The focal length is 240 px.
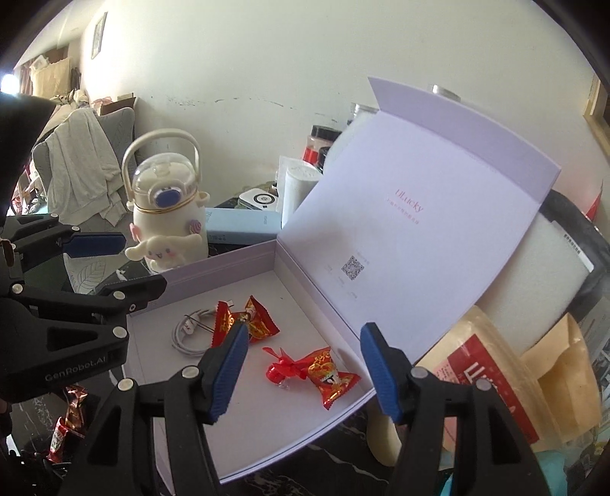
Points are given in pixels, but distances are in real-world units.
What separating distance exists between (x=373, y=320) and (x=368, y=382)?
7.2 cm

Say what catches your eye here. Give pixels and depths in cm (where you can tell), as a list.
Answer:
- red wrapper (69, 416)
- open lilac box (267, 412): 20.2 cm
- coiled white cable (189, 332)
- cream cartoon water bottle (168, 214)

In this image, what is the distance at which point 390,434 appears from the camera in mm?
165

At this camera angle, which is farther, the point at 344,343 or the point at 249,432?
the point at 344,343

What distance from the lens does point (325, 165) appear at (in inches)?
11.86

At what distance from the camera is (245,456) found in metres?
0.16

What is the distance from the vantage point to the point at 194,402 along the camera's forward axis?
6.3 cm

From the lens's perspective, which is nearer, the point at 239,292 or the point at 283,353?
the point at 283,353

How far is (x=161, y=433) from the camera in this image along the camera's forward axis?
0.492 feet

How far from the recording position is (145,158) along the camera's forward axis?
817 mm

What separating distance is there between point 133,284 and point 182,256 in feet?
0.46

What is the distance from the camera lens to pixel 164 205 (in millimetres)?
205

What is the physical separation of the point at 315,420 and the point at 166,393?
0.19 m

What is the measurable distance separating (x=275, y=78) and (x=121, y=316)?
53.4cm

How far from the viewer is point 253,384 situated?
0.22m

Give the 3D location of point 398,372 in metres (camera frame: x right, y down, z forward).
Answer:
(0.036, 0.041, 0.077)

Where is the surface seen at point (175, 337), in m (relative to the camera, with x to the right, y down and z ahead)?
(-0.145, 0.084, 0.228)
